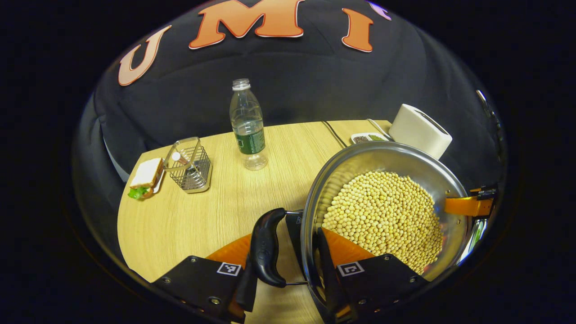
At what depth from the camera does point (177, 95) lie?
312 mm

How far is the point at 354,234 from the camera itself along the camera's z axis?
0.16 metres

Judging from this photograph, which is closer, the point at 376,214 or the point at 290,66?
the point at 376,214

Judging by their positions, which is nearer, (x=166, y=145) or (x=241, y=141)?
(x=241, y=141)

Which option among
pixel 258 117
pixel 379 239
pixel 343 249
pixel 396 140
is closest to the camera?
pixel 343 249

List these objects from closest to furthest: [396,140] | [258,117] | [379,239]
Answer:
[379,239] → [258,117] → [396,140]

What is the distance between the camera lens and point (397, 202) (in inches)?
7.19

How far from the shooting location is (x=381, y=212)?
0.582 feet

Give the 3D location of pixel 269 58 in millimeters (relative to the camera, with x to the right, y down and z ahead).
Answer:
(-51, -346, 301)

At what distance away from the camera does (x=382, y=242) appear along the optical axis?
14.3cm

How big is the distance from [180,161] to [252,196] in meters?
0.16

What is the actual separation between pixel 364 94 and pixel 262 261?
65.1 cm

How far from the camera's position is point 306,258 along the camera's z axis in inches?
3.59

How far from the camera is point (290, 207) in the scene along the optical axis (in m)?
0.26

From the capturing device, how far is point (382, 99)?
1.595ft

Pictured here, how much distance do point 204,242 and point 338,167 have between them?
27.0 centimetres

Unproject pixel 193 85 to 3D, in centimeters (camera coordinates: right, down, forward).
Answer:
(-28.8, -27.7, 30.8)

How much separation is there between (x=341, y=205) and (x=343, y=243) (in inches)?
3.68

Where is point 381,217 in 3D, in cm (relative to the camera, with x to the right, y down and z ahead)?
(14.4, 9.1, 17.1)

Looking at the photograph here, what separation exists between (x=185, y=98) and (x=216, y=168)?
11.60 inches

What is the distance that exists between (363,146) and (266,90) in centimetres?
36.0

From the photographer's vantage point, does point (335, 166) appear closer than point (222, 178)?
Yes

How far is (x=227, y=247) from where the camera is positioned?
0.312 ft
